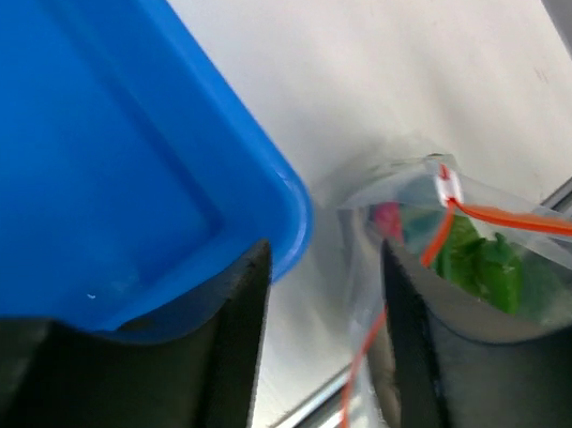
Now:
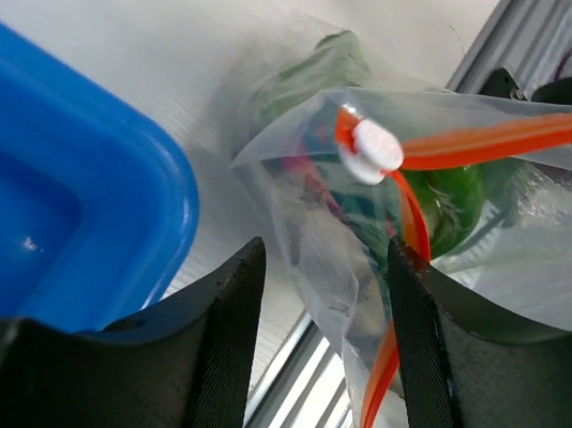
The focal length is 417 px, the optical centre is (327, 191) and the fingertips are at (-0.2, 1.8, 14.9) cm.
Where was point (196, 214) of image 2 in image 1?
[307, 236]
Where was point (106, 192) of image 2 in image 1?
[247, 210]
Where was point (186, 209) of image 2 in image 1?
[304, 229]
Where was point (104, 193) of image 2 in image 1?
[245, 211]
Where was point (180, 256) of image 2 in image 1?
[288, 261]
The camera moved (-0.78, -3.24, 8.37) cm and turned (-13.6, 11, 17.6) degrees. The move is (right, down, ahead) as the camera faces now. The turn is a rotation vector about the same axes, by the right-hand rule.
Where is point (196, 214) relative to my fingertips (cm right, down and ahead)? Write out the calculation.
Match in image 1: (307, 236)
Lens distortion: small
With the camera's turn undone = (307, 236) rotated by (13.6, -11, -17.6) degrees = (226, 154)
Shift in y = 154 - 214 = -60 px
Pixels from centre = 154 - 191 = -37 px
Depth = (focal length · move down - pixels from centre · move ahead) / shift = (417 · (-3.24) - (-37) · 8.37) / (-60) = (-1351.08 - (-309.69)) / (-60) = -1041.39 / (-60) = 17.4 cm
Right of the camera = (x - centre x) · depth / focal length = (196 - 327) · 17.4 / 417 = -5.5 cm
Down from the camera = (y - centre y) · depth / focal length = (214 - 191) · 17.4 / 417 = 1.0 cm
From the fingertips = (right, down, depth) - fingertips = (-5.5, 1.0, 17.4) - (-0.2, 1.8, 14.9) = (-5.3, -0.8, 2.5) cm
Between the fingers? no
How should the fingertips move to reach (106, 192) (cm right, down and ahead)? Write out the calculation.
Match in image 1: (247, 210)
Lens distortion: small
With the camera's turn undone = (247, 210) rotated by (13.6, -11, -17.6) degrees = (154, 148)
Shift in x = 154 - 106 = 48 px
Pixels from centre = 154 - 327 = -173 px
Depth = (focal length · move right - pixels from centre · move ahead) / shift = (417 · (-0.78) - (-173) · 8.37) / 48 = (-325.26 - (-1448.01)) / 48 = 1122.75 / 48 = 23.4 cm
Right of the camera = (x - centre x) · depth / focal length = (106 - 327) · 23.4 / 417 = -12.4 cm
Down from the camera = (y - centre y) · depth / focal length = (192 - 191) · 23.4 / 417 = 0.1 cm
From the fingertips = (right, down, depth) - fingertips = (-12.4, 0.1, 23.4) - (-0.2, 1.8, 14.9) = (-12.2, -1.7, 8.5) cm
Between the fingers? no
